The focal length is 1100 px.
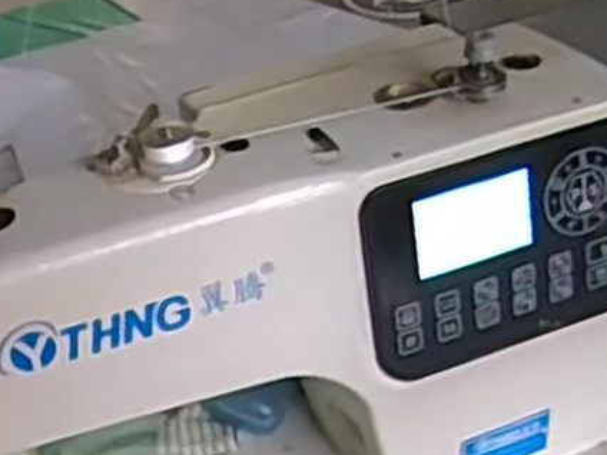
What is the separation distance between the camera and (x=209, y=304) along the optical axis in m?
0.48

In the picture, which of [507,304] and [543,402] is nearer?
[507,304]

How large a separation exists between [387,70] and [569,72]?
9.2cm

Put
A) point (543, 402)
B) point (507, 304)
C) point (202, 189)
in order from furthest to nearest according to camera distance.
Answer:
1. point (543, 402)
2. point (507, 304)
3. point (202, 189)

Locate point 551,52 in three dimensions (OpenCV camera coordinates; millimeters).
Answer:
(129, -91, 570)

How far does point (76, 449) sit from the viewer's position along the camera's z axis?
0.66m

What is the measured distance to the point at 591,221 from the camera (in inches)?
21.33

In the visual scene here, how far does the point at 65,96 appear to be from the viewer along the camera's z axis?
1.87 m

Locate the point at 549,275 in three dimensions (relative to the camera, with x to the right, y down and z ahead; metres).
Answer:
(0.120, 0.023, 0.546)

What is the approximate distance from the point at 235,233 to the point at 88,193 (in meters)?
0.07

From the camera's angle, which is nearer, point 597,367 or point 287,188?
point 287,188

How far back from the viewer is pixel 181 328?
48.1cm

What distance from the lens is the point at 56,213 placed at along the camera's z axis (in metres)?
0.47

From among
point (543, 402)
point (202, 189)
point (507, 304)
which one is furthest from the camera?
point (543, 402)

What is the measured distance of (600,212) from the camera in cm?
54.2

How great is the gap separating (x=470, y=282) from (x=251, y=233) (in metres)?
0.12

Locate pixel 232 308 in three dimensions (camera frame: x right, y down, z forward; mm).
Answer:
(-31, 35, 487)

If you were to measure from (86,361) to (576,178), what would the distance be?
0.24 meters

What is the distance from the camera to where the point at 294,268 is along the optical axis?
1.608ft

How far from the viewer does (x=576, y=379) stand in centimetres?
61.0

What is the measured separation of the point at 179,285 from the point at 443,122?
0.14m

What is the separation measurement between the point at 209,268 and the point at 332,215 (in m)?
0.06

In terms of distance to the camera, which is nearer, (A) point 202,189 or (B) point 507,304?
(A) point 202,189
